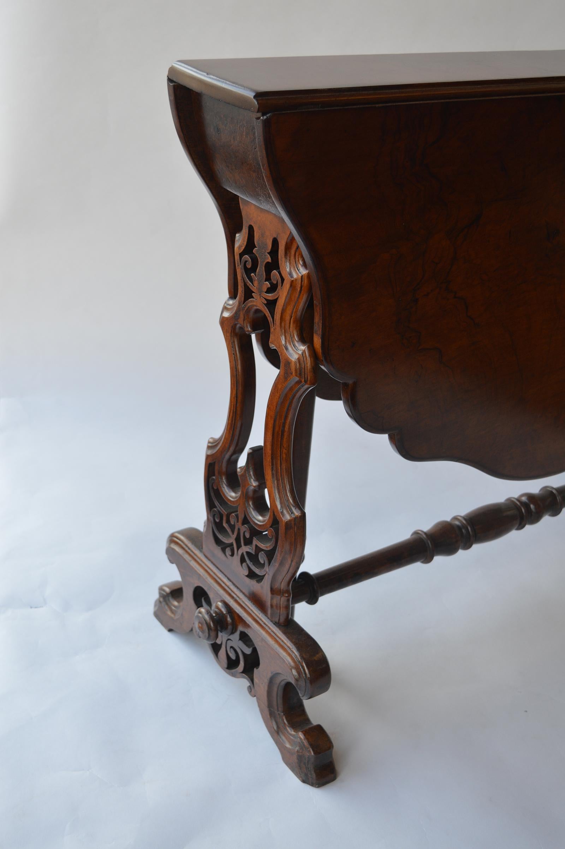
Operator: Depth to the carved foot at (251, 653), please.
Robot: About 1.41 m.
